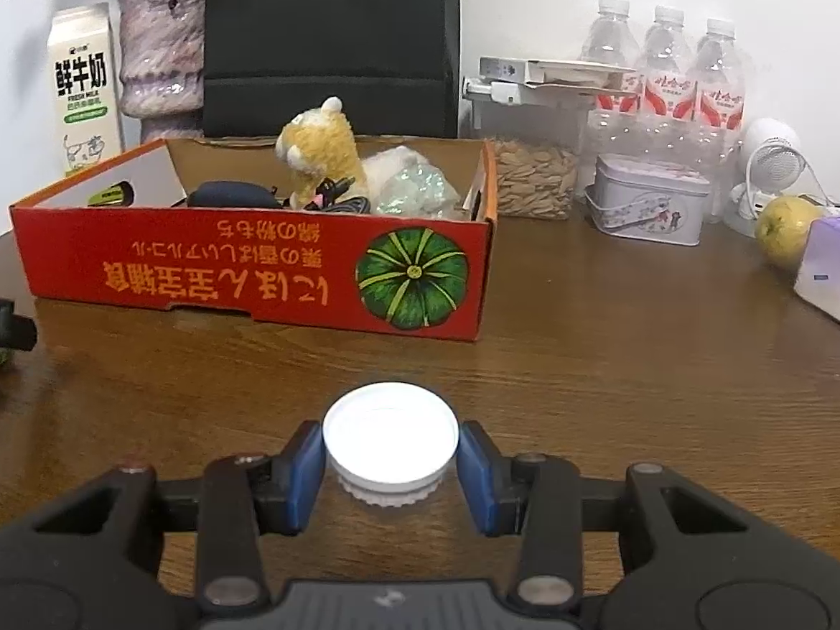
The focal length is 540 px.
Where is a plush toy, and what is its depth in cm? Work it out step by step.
Location: (315, 145)
Edges: (288, 165), (356, 146)
Size in pixels = sqrt((356 - 288)^2 + (165 - 146)^2) = 71 px
Physical size ≈ 5.3 cm
Distance from the camera = focal length * physical size / size in pixels = 540 * 5.3 / 71 = 40.3 cm
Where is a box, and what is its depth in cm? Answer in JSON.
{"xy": [111, 235], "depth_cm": 29.4}
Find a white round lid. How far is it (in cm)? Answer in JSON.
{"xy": [390, 437], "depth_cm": 13.9}
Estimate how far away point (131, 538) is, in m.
0.067
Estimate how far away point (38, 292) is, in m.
0.332
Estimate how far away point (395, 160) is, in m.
0.426
